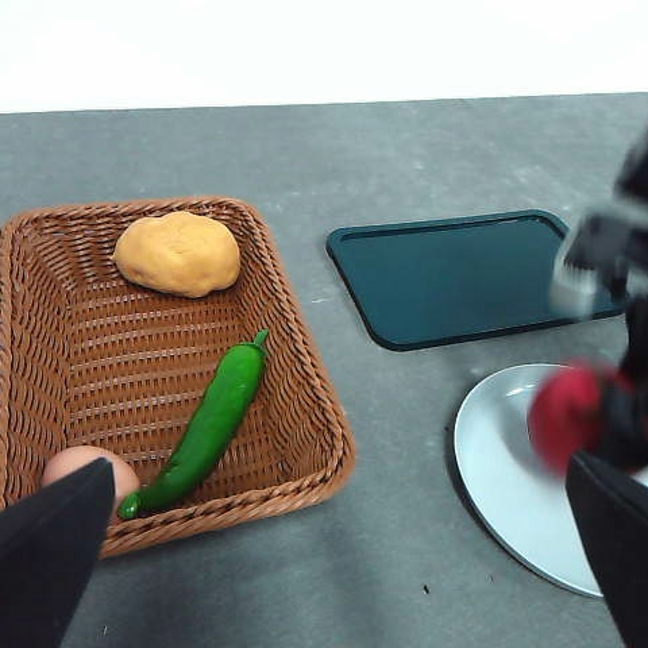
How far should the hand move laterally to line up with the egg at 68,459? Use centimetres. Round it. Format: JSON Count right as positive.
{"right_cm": -16}
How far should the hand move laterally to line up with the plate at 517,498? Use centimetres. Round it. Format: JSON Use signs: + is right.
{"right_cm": 12}
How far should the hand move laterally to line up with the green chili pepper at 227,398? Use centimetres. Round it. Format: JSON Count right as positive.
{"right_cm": -8}
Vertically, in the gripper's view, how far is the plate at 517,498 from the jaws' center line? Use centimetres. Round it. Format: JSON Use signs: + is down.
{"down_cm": 19}
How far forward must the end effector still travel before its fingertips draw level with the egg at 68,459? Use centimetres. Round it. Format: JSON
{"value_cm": 19}
